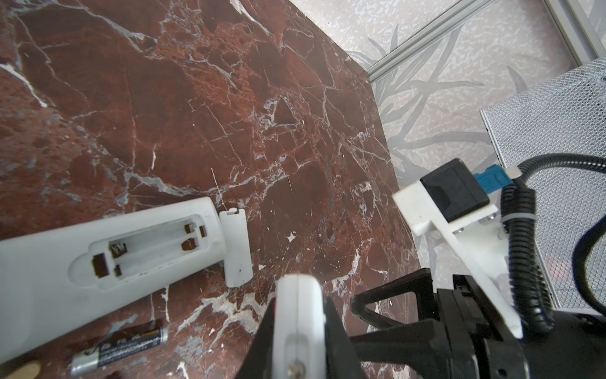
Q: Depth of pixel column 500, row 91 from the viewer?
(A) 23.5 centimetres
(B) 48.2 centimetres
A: (B)
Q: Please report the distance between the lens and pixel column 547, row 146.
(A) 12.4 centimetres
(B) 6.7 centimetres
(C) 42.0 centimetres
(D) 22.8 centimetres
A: (C)
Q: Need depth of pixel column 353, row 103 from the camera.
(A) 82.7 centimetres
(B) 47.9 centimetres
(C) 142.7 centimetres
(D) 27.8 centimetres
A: (B)
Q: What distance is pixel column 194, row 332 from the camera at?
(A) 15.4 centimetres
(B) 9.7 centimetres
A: (A)
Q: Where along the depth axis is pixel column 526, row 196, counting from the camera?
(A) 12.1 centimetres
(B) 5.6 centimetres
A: (A)
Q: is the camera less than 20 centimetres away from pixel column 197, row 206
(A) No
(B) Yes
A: (B)
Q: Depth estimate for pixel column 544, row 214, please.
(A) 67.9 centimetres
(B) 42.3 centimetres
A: (B)
